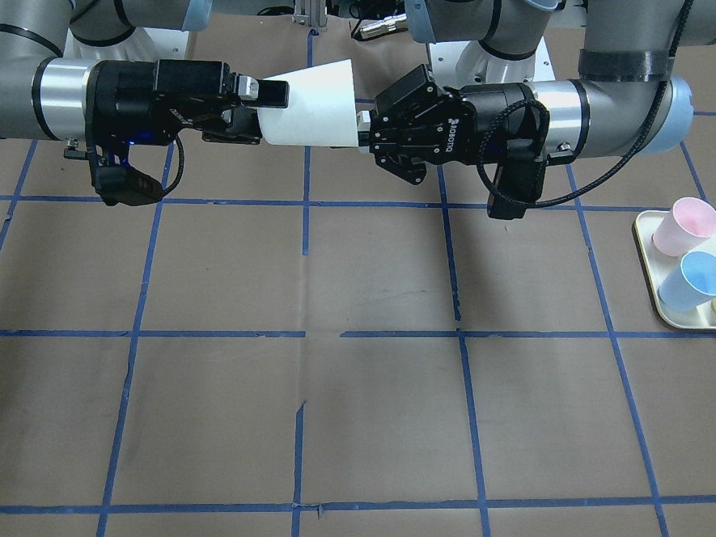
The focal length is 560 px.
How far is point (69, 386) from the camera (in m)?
0.797
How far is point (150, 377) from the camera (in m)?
0.806
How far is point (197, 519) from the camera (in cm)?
72.0
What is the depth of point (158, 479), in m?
0.743
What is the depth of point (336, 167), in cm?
100.8
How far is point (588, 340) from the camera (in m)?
0.867
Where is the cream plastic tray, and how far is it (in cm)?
(655, 264), 93.6 cm
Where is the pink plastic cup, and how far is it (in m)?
(690, 221), 0.934 m
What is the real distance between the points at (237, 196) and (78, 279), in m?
0.282
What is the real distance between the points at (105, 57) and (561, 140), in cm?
84.2
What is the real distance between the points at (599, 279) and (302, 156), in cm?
54.6
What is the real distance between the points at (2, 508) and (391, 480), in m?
0.498
